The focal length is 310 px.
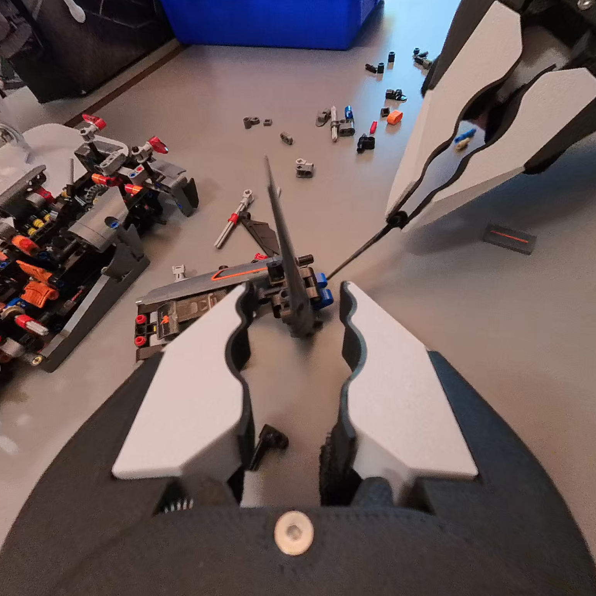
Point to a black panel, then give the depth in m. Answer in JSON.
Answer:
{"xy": [258, 232], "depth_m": 0.248}

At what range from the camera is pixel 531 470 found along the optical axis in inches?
2.35

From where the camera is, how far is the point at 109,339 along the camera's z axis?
21.0 cm

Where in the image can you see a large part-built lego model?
(46, 268)

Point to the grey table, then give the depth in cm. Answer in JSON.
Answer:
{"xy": [527, 348], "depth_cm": 17.7}

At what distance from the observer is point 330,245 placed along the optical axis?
23.7 cm

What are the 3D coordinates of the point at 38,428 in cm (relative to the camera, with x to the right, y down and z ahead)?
(-15.4, 7.9, 17.9)

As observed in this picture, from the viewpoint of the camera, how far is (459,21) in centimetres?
15.6

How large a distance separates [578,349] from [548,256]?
0.07 metres

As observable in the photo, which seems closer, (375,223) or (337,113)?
(375,223)

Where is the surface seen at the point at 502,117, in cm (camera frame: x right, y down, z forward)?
(11.6, -10.1, 18.4)

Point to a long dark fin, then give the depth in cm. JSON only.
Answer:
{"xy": [283, 236], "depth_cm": 12.5}

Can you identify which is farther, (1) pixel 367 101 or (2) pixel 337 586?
(1) pixel 367 101

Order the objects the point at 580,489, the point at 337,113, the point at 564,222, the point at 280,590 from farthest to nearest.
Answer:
the point at 337,113, the point at 564,222, the point at 580,489, the point at 280,590

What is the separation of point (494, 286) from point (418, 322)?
57 millimetres

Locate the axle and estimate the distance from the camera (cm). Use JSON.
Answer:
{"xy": [362, 248], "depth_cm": 20.4}

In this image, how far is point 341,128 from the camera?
1.016ft

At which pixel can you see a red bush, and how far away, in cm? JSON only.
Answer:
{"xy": [234, 220], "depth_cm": 25.5}

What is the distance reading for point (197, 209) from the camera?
0.28 metres

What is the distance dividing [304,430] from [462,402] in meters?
0.11

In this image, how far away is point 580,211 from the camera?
22.9cm

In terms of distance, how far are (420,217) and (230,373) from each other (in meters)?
0.15

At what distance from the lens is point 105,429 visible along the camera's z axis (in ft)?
0.22
